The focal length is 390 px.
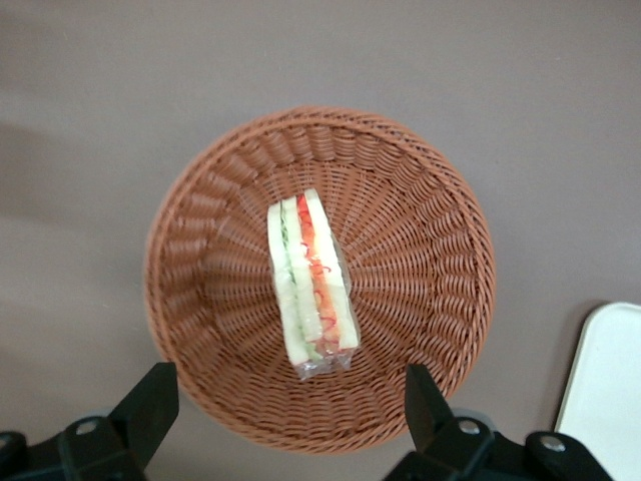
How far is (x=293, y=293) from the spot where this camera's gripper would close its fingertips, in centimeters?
11.4

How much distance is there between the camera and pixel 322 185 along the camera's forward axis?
0.356 meters

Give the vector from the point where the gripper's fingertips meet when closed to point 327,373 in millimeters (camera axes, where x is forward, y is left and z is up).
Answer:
(206, -16, -69)

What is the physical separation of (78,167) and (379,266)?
0.297 meters

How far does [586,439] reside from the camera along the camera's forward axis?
1.284ft

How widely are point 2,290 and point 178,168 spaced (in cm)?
20.6

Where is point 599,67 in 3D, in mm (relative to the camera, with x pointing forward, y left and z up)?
(367, -262, 169)

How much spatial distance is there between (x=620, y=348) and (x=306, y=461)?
1.094 feet

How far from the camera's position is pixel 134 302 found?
374 mm

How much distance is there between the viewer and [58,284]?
37.2 cm

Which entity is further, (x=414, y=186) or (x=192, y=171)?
(x=414, y=186)

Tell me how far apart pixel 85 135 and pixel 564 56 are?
1.502 feet

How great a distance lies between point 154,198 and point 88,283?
0.342 ft

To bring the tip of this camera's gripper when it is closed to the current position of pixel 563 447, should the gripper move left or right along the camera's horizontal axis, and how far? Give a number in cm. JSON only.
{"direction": "right", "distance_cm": 6.9}

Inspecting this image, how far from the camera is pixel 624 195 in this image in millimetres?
377

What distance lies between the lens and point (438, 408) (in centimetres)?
11.5

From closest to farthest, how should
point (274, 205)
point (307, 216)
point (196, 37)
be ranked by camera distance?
1. point (307, 216)
2. point (274, 205)
3. point (196, 37)

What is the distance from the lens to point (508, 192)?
14.74 inches

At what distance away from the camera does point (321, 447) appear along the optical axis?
332 millimetres

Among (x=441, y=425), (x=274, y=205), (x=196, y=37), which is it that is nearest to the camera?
(x=441, y=425)

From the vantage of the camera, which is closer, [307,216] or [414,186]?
[307,216]

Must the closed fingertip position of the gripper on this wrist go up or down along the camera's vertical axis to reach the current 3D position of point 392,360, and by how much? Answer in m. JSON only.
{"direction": "down", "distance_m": 0.057}

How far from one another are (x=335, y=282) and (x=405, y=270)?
0.353 feet

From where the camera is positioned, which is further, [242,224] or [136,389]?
[242,224]

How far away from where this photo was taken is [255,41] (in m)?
0.359

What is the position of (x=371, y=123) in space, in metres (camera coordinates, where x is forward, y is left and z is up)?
(0.310, -0.038, 0.097)

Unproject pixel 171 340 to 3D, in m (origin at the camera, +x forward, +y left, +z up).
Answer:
(0.329, 0.129, -0.080)
